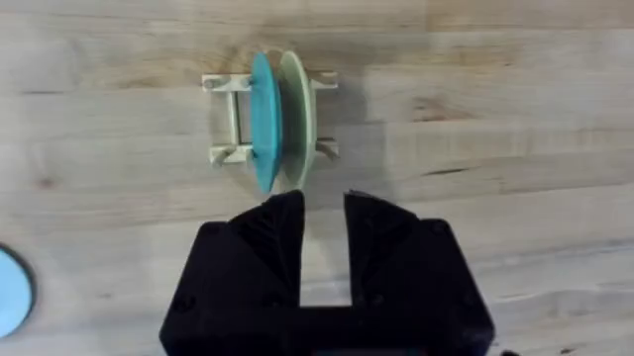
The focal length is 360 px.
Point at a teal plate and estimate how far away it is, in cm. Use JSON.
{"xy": [264, 89], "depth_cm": 26.7}
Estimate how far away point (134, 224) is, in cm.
36.8
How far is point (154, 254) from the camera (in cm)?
37.8
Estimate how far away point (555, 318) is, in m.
0.481
